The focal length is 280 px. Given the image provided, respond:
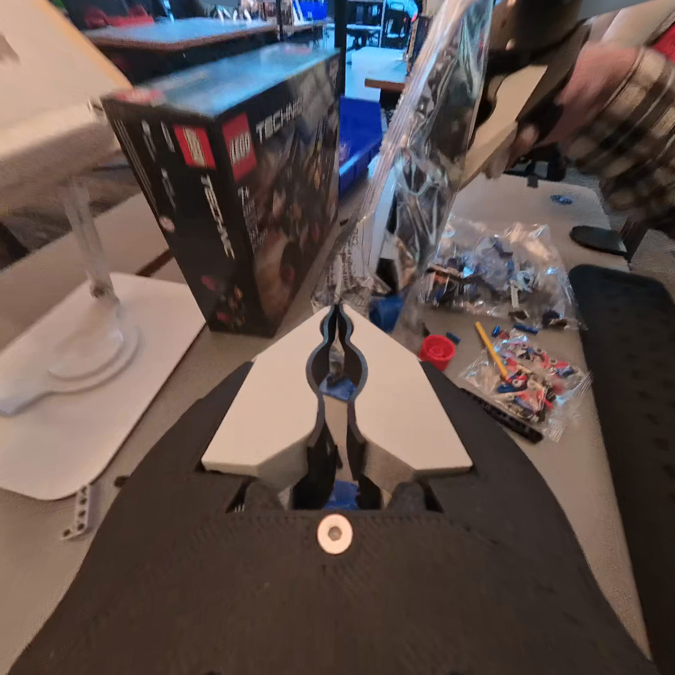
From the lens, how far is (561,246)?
414 mm

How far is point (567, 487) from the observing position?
0.214 m

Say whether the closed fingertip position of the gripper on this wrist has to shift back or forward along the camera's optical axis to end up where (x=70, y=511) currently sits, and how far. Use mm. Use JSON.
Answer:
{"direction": "forward", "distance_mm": 46}

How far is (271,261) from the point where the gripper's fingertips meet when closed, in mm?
131

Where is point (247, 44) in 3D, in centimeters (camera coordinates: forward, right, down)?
(204.7, -64.9, -211.9)

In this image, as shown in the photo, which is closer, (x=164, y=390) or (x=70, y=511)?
(x=70, y=511)

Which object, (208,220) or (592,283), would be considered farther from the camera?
(592,283)

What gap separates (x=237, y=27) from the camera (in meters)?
1.949

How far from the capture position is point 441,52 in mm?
128

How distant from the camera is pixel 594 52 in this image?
0.767 feet

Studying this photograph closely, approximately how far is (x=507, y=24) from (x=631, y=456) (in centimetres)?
34.4

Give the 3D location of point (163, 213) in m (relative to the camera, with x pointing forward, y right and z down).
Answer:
(0.202, -0.124, -0.089)

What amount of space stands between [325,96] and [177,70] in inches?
86.19

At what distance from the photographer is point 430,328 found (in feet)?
1.019

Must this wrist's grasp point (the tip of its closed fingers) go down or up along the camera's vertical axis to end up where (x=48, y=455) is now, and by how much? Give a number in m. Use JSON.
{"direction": "down", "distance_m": 0.106}

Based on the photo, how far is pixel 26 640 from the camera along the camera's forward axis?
0.521 ft

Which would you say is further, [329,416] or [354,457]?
[329,416]

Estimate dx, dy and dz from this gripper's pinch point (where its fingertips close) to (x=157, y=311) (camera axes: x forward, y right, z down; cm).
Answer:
(16.2, -19.9, -1.3)

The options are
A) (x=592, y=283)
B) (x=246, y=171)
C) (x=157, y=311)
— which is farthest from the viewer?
(x=592, y=283)

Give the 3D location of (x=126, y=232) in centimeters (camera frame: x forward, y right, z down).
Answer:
(41.4, -30.9, -15.3)

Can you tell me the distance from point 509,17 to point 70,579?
496 mm

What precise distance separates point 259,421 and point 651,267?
7.546ft

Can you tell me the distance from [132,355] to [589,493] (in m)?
0.403

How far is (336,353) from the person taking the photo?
0.243m

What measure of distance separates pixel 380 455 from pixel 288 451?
2.2cm

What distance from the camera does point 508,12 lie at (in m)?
0.219

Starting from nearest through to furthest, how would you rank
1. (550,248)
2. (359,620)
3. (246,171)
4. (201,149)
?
(359,620) < (201,149) < (246,171) < (550,248)
